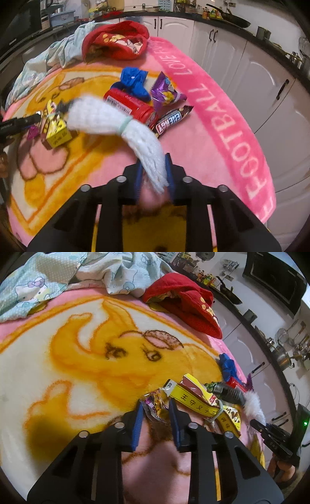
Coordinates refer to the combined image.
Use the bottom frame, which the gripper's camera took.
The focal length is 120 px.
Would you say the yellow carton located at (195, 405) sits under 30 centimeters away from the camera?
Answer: yes
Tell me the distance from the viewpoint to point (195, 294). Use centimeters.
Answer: Roughly 22 centimeters.
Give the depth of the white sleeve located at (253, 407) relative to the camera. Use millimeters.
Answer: Close to 147 millimeters.
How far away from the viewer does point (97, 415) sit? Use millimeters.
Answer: The camera is 91 millimeters from point (97, 415).
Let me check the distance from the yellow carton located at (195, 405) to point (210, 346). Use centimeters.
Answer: ~23 centimeters
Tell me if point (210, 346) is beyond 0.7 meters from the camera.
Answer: no
